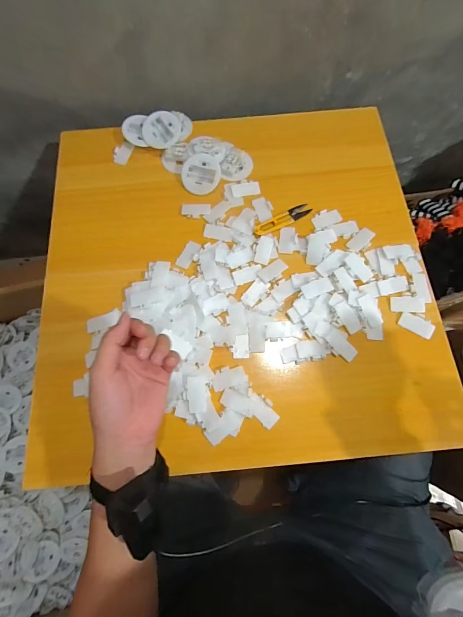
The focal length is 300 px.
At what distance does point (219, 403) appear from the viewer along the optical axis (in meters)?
0.416

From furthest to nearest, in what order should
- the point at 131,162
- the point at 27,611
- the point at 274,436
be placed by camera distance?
the point at 27,611 → the point at 131,162 → the point at 274,436

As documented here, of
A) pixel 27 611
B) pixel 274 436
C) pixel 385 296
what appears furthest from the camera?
pixel 27 611

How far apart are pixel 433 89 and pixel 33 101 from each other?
79.4 centimetres

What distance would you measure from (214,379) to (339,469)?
0.736 feet

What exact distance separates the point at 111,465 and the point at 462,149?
1.123 meters

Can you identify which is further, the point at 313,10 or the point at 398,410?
the point at 313,10

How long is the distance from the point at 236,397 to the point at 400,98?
684 mm

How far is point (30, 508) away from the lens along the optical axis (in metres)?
0.595

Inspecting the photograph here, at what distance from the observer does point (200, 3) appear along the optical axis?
1.509 ft

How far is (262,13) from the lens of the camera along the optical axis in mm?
475

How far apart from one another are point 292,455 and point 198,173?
464 mm

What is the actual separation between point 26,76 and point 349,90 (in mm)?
601

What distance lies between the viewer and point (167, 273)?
473mm

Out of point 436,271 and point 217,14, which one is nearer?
point 217,14

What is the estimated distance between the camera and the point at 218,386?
0.423m

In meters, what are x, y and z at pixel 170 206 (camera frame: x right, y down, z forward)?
(-0.103, -0.174, 0.516)

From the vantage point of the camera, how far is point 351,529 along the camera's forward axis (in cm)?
41.7

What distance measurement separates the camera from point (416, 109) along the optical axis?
0.654 meters

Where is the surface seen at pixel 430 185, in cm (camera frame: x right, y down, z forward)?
(61.4, -38.1, 93.8)

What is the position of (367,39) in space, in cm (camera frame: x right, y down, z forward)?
(22.8, -45.3, 51.0)

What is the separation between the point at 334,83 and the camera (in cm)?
58.3

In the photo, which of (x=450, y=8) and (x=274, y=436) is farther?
(x=450, y=8)
